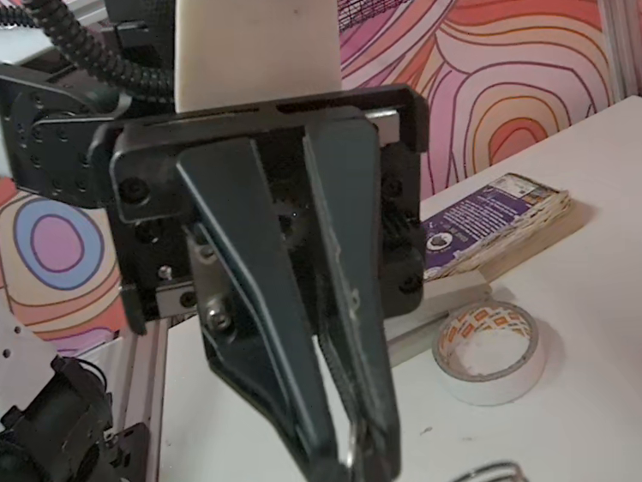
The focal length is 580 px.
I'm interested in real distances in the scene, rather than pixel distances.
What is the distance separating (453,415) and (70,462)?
29.1 cm

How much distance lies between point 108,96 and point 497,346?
1.250 feet

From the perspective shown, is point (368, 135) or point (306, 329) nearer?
point (306, 329)

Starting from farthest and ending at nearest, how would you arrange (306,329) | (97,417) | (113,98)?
(97,417) > (113,98) > (306,329)

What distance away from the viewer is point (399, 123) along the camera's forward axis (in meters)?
0.178

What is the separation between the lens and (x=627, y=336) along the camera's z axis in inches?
18.63

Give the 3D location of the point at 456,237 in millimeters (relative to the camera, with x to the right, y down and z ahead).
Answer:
(148, -7, 628)

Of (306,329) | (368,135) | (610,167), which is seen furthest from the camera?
(610,167)

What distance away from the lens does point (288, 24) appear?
14.8 centimetres

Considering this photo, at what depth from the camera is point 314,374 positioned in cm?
11.5

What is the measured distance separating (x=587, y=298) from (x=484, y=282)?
0.299 feet

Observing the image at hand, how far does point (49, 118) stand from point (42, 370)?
26.1 centimetres

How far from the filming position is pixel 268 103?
0.166 metres

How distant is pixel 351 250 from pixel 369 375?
0.028 meters

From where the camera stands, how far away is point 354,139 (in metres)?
0.151

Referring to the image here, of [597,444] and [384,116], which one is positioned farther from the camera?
[597,444]

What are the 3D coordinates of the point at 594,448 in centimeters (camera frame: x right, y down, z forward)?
(19.0, 13.1, 41.2)

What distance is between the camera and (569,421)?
435mm

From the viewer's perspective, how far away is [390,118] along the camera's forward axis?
0.580ft

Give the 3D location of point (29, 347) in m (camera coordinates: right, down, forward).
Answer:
(-0.216, 0.071, 0.451)

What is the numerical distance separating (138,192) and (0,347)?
0.334 metres

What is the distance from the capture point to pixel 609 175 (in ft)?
2.157

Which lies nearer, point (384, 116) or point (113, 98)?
point (384, 116)
